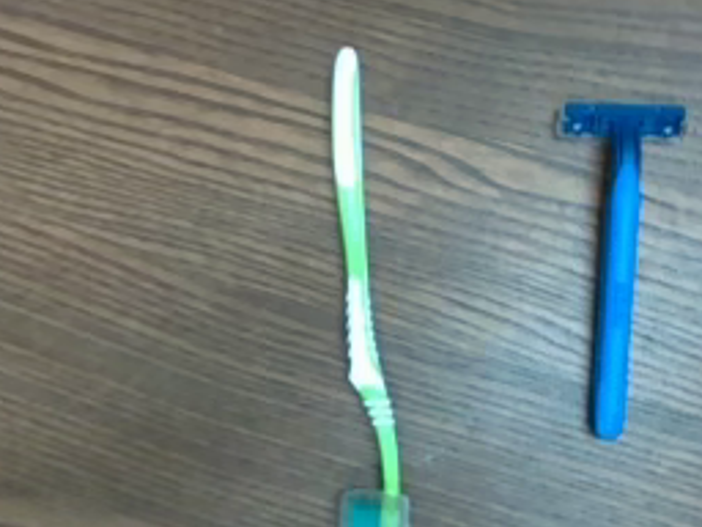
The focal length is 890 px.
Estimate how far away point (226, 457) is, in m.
0.316
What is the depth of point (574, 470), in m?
0.310
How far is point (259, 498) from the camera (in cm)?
31.6
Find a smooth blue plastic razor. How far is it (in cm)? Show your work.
Pixel: (623, 122)
Endpoints: (622, 105), (622, 429)
Size in pixels = 429 - 105 = 324 px
Actual size: about 10.9 cm
Distance from the camera = focal length * actual size / size in pixels = 890 * 10.9 / 324 = 29.9 cm
